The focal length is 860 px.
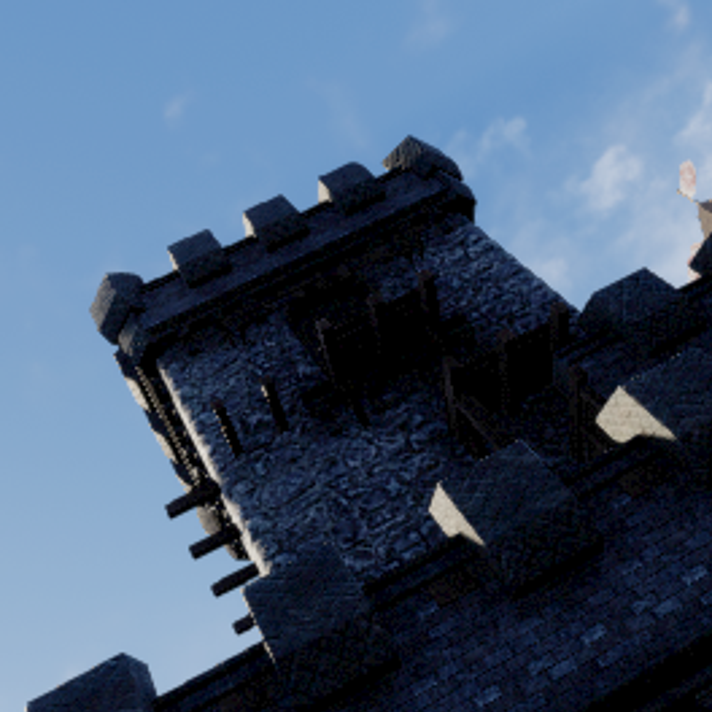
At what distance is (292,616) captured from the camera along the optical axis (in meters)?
10.7

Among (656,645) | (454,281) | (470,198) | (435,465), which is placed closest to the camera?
(656,645)

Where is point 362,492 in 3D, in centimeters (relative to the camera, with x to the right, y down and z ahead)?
(11, 302, 1889)

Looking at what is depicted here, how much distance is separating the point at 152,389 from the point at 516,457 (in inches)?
582

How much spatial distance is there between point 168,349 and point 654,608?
16.1 m

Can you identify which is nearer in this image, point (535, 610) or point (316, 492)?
point (535, 610)

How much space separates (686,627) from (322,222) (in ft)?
58.1

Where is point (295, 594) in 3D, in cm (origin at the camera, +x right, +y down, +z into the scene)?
(-79, 307, 1089)

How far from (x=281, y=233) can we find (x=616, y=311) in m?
10.9

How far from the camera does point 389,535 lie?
58.9 ft

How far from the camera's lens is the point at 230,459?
66.5ft

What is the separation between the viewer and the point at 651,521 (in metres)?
11.4

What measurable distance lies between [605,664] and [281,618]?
390 cm

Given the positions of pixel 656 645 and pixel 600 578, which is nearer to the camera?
pixel 656 645

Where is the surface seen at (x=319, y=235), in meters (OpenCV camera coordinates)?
(-1.11, -3.45, 25.24)

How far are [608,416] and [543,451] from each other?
580 centimetres

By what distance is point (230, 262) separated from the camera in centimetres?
2468

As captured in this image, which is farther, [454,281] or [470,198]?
[470,198]

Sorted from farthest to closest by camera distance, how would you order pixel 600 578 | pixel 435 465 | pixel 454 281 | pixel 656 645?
pixel 454 281 > pixel 435 465 > pixel 600 578 > pixel 656 645

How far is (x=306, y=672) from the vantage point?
10.2 m

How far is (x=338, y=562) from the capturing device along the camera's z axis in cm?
1113

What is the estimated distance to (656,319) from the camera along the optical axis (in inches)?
677

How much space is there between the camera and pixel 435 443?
64.0 ft
